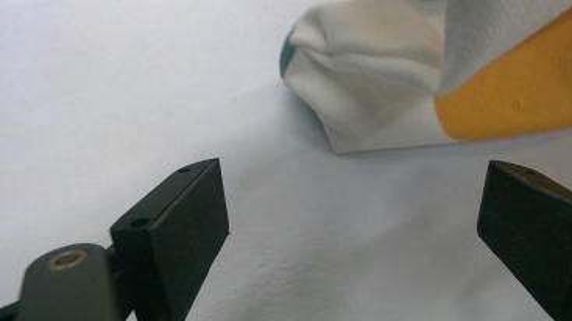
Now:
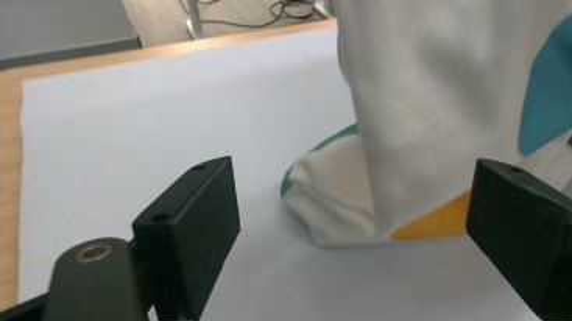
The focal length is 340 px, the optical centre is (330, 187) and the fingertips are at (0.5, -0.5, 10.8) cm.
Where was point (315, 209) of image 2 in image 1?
[333, 91]
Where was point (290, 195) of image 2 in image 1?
[294, 72]
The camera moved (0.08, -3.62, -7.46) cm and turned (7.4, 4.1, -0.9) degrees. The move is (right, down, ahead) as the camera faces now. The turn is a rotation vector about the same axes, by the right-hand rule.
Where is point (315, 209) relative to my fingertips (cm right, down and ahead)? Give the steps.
In image 1: (333, 91)
Lens distortion: small
Without the rotation = (333, 91) rotated by (-7.4, -4.1, 0.9) degrees = (310, 137)
Disparity in y = 137 − 209 = -72 px
Pixels from centre = 137 − 187 = -50 px
Depth = (focal length × move down − pixels from centre × move ahead) ÷ disparity = (340 × (-3.62) − (-50) × (-7.46)) ÷ (-72) = (-1230.8 − 373) ÷ (-72) = -1603.8 ÷ (-72) = 22.3 cm
Right of the camera = (x − centre x) × depth ÷ focal length = (315 − 330) × 22.3 ÷ 340 = -1.0 cm
Down from the camera = (y − centre y) × depth ÷ focal length = (209 − 187) × 22.3 ÷ 340 = 1.4 cm
Offset = (right, down, depth) − fingertips = (-1.0, 1.4, 22.3) − (0.5, -0.5, 10.8) = (-1.5, 1.9, 11.5) cm
Would closing now pinch that exact spot? no
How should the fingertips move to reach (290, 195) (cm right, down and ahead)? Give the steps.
In image 1: (294, 72)
Lens distortion: small
Without the rotation = (294, 72) rotated by (-7.4, -4.1, 0.9) degrees = (272, 118)
Disparity in y = 118 − 195 = -77 px
Pixels from centre = 118 − 187 = -69 px
Depth = (focal length × move down − pixels from centre × move ahead) ÷ disparity = (340 × (-3.62) − (-69) × (-7.46)) ÷ (-77) = (-1230.8 − 514.74) ÷ (-77) = -1745.54 ÷ (-77) = 22.7 cm
Right of the camera = (x − centre x) × depth ÷ focal length = (290 − 330) × 22.7 ÷ 340 = -2.7 cm
Down from the camera = (y − centre y) × depth ÷ focal length = (195 − 187) × 22.7 ÷ 340 = 0.5 cm
Offset = (right, down, depth) − fingertips = (-2.7, 0.5, 22.7) − (0.5, -0.5, 10.8) = (-3.2, 1.0, 11.9) cm
Would closing now pinch that exact spot? no
